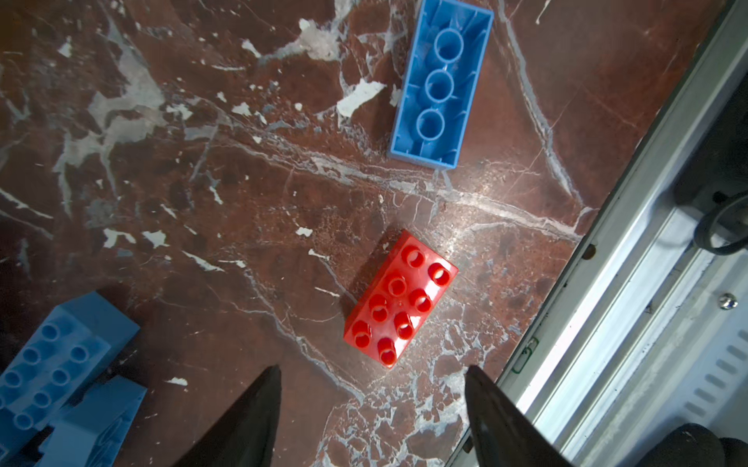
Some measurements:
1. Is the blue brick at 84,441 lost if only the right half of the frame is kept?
yes
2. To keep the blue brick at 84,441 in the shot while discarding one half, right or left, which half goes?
right
